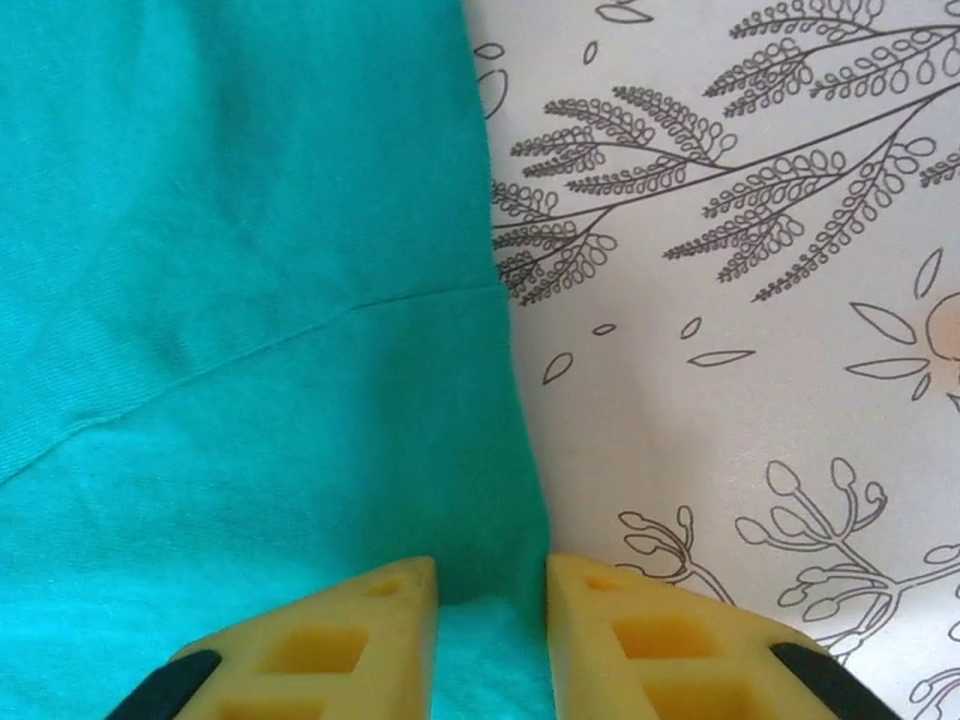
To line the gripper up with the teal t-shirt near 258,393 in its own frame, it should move 3.7cm to the left and 2.8cm up.
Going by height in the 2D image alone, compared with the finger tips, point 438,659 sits lower.
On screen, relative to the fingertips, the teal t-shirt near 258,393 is higher.
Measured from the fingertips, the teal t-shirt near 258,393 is 4.8cm away.
